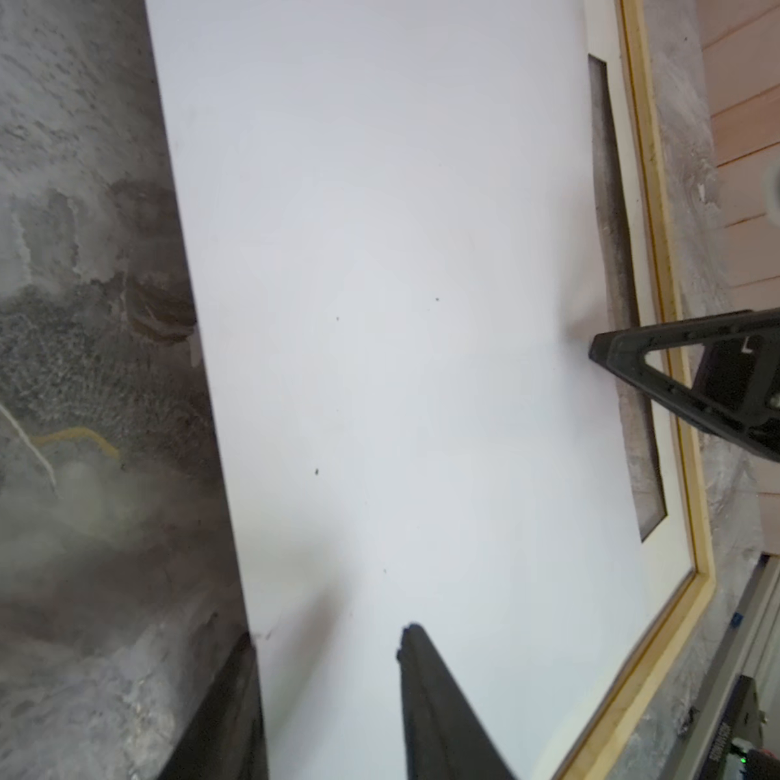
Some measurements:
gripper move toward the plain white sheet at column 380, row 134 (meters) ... 0.018 to the right, 0.097 up, 0.106 forward
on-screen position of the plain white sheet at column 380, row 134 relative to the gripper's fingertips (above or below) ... above
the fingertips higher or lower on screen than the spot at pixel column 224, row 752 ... higher
